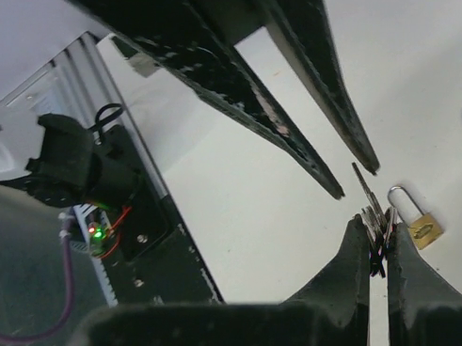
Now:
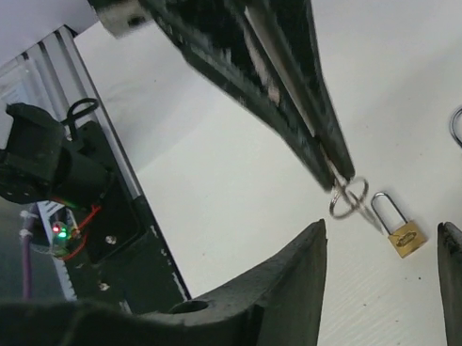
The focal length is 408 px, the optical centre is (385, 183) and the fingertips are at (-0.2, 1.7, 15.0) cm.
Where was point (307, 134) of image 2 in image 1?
[315, 158]
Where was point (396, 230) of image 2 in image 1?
[413, 223]
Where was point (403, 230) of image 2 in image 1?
[419, 223]
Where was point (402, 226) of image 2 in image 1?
[418, 218]
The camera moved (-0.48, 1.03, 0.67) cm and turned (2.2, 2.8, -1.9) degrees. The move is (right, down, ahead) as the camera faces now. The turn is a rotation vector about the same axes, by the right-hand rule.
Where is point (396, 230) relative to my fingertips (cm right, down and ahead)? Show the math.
Same point in image 1: (413, 223)
Lens distortion: small
Corrected for the turn = (413, 223) rotated by (-2.2, -2.8, 1.9) degrees = (391, 239)
Disparity in y = 239 − 230 = 9 px, too small to triangulate
Estimated depth ≈ 41.6 cm
Right of the camera = (x − centre x) × depth ÷ focal length = (396 − 385) × 41.6 ÷ 408 = 1.1 cm
Down from the camera = (y − centre y) × depth ÷ focal length = (230 − 183) × 41.6 ÷ 408 = 4.8 cm
From the fingertips = (right, down, depth) − fingertips = (1.1, 4.8, 41.6) − (-0.2, 1.7, 15.0) = (1.3, 3.1, 26.6) cm
Would closing now pinch that exact spot? no
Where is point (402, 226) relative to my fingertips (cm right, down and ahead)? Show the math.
Same point in image 1: (418, 218)
Lens distortion: small
Corrected for the turn = (418, 218) rotated by (-2.2, -2.8, 1.9) degrees = (397, 234)
Disparity in y = 234 − 226 = 8 px, too small to triangulate
Estimated depth ≈ 41.7 cm
Right of the camera = (x − centre x) × depth ÷ focal length = (402 − 385) × 41.7 ÷ 408 = 1.7 cm
Down from the camera = (y − centre y) × depth ÷ focal length = (226 − 183) × 41.7 ÷ 408 = 4.4 cm
From the fingertips = (right, down, depth) − fingertips = (1.7, 4.4, 41.7) − (-0.2, 1.7, 15.0) = (1.9, 2.7, 26.7) cm
Would closing now pinch that exact spot? no
